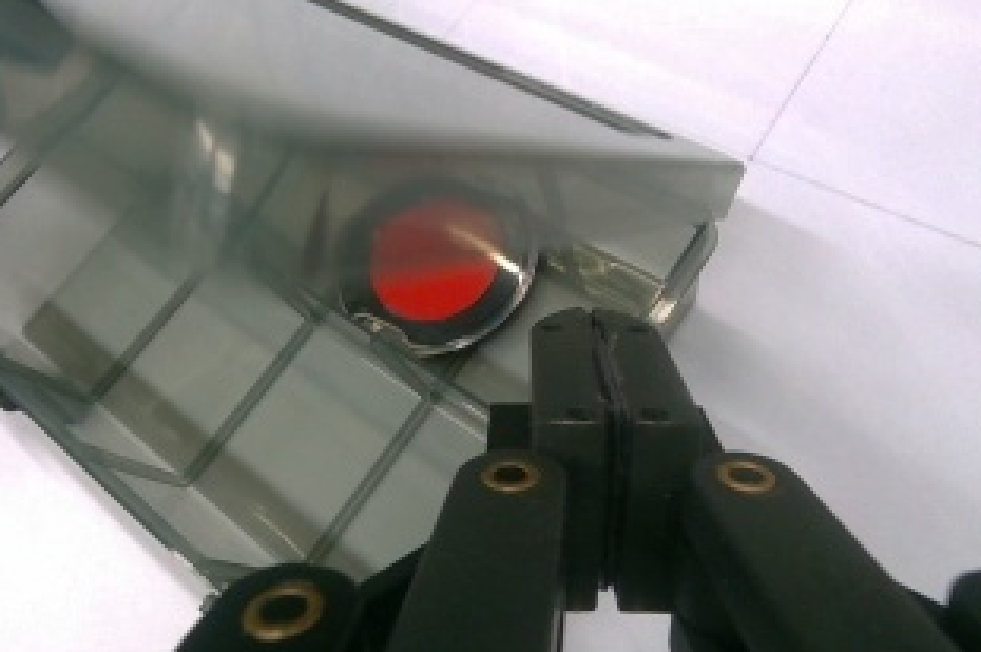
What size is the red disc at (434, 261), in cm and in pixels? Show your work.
Real size ≈ 3.7 cm
Opposite edges: (371, 261), (498, 261)
Size in the image = 498 - 371 = 127 px
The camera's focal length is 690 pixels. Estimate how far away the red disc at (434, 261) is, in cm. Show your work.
Depth = focal length × real size / size in the image = 690 × 3.7 / 127 = 20.1 cm
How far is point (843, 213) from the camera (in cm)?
19.3
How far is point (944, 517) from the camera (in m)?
0.160
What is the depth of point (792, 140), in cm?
20.4
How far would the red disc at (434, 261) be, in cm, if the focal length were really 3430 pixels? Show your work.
Depth = focal length × real size / size in the image = 3430 × 3.7 / 127 = 99.9 cm
